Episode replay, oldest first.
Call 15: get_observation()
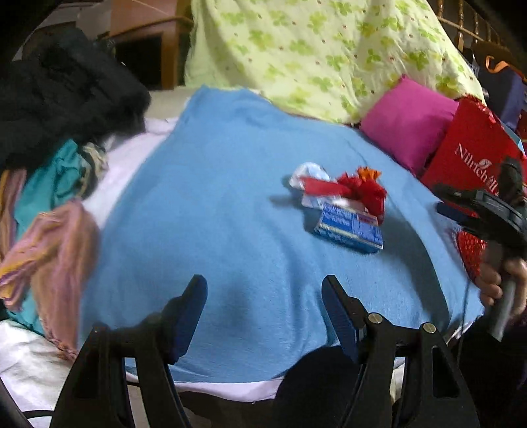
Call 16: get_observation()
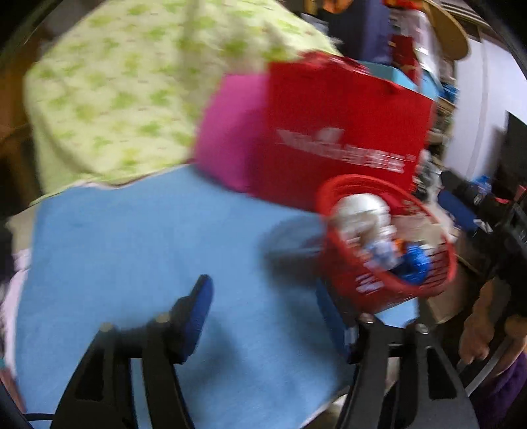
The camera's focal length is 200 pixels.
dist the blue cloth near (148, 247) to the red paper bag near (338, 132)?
42.5 centimeters
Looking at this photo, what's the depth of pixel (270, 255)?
36.3 centimeters
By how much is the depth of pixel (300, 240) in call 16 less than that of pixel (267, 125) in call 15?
16.2 centimeters
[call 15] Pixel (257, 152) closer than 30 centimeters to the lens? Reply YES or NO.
NO
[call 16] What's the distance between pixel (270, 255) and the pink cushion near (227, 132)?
33.8 centimeters
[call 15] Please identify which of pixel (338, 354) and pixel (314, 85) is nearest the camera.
Pixel (338, 354)
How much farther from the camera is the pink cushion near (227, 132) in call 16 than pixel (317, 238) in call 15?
21.0 centimeters
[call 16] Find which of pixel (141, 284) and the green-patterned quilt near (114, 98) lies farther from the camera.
The green-patterned quilt near (114, 98)
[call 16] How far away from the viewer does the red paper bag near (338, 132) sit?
30.8 centimeters
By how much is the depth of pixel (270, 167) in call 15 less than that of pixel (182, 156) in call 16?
42.3 centimeters
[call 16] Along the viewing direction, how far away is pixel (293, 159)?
39.1 centimeters
